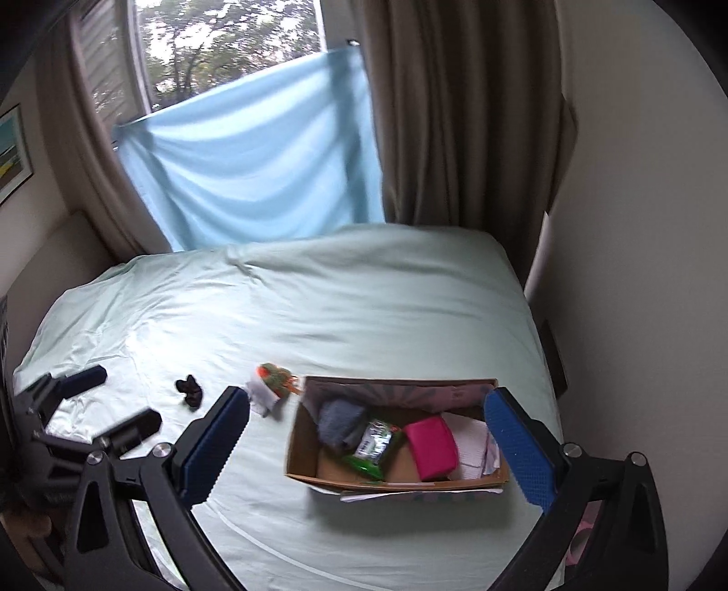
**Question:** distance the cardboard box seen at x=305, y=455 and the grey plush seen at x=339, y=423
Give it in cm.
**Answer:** Straight line: 8.0 cm.

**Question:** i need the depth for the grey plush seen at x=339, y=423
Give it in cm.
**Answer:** Looks like 41.3 cm.

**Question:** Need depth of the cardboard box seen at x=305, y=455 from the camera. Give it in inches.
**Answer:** It's roughly 15.8 in from the lens.

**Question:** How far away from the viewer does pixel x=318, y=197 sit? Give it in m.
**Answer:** It's 1.033 m away.

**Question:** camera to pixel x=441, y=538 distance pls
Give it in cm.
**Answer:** About 31.4 cm.

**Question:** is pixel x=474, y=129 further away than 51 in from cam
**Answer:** no

